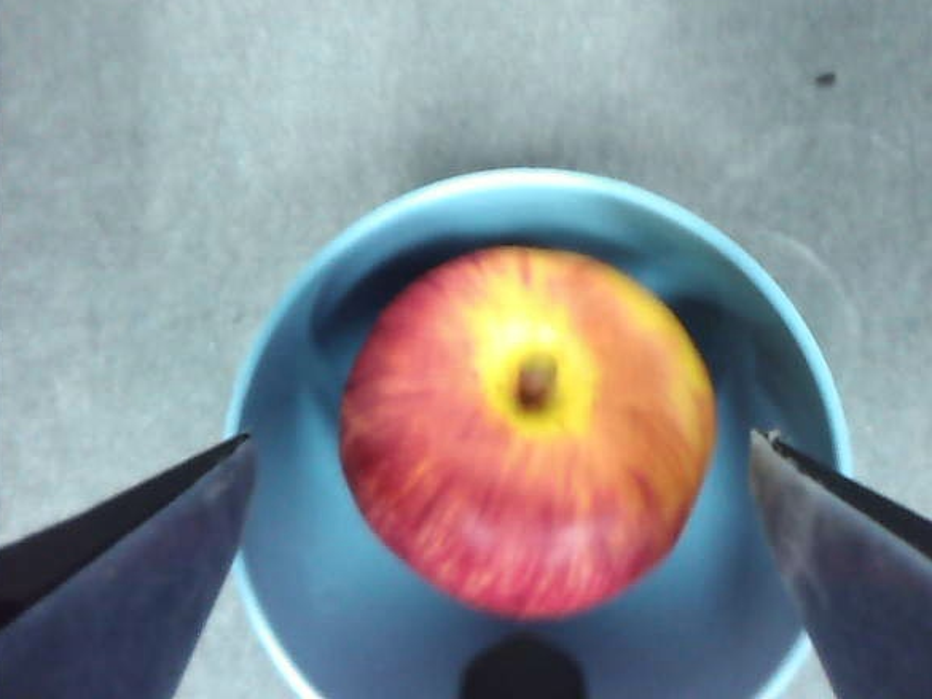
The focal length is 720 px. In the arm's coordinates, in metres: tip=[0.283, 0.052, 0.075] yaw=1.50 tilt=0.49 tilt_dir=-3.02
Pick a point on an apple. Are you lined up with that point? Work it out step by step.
Apple: pixel (529, 429)
Where the gripper would land: (512, 453)
Gap right in the picture ≈ 0.004 m
Gap up in the picture ≈ 0.004 m
Picture right, in the arm's axes = (cos(yaw), sin(yaw)) = (cos(1.50), sin(1.50)) = (0.071, 0.997)
Picture up, in the arm's axes = (-sin(yaw), cos(yaw)) = (-0.997, 0.071)
Move = gap right × picture right + gap up × picture up = 0.004 × (0.071, 0.997) + 0.004 × (-0.997, 0.071) = (-0.004, 0.004) m
Target = tip + move = (0.283, 0.052) + (-0.004, 0.004) = (0.279, 0.056) m
Length of the move = √((-0.004)² + 0.004²) = 0.006 m
Lined up (within 0.02 m)? 0.006 < 0.02, so yes
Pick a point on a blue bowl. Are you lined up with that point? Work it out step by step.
Blue bowl: pixel (308, 365)
Where the gripper would land: (512, 453)
Gap right in the picture ≈ -0.047 m
Gap up in the picture ≈ 0.017 m
Picture right, in the arm's axes = (cos(yaw), sin(yaw)) = (cos(1.50), sin(1.50)) = (0.071, 0.997)
Picture up, in the arm's axes = (-sin(yaw), cos(yaw)) = (-0.997, 0.071)
Move = gap right × picture right + gap up × picture up = -0.047 × (0.071, 0.997) + 0.017 × (-0.997, 0.071) = (-0.020, -0.046) m
Target = tip + move = (0.283, 0.052) + (-0.020, -0.046) = (0.263, 0.006) m
Length of the move = √((-0.020)² + (-0.046)²) = 0.050 m
Lined up (within 0.02 m)? 0.050 ≥ 0.02, so no
